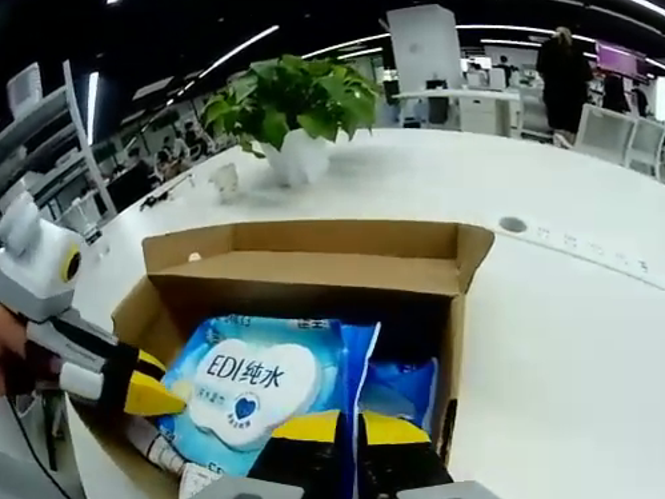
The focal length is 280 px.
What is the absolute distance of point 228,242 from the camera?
0.378 m

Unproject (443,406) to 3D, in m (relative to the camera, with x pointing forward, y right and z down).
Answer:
(0.102, 0.048, 0.067)

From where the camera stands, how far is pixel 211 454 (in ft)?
0.407

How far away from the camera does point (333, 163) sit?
724 millimetres

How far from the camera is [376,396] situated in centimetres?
12.9

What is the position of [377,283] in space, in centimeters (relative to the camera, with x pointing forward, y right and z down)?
(16.8, 2.7, 2.0)

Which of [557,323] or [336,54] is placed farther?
[336,54]

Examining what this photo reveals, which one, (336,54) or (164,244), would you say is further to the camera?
(336,54)

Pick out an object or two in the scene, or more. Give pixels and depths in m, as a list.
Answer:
- box (309, 247): 0.344 m
- white table (576, 284): 0.219 m
- potted plant (296, 124): 0.505 m
- pack (249, 384): 0.147 m

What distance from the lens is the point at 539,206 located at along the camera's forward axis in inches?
14.23

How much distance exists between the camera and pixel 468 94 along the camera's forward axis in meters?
2.357

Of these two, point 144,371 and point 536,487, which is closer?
point 536,487

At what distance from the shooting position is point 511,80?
3918 millimetres

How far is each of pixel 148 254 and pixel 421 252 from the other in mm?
293

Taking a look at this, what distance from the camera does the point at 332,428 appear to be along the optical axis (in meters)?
0.084

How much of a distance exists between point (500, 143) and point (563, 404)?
0.763 metres

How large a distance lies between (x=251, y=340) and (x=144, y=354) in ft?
0.368

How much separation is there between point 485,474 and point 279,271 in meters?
0.212
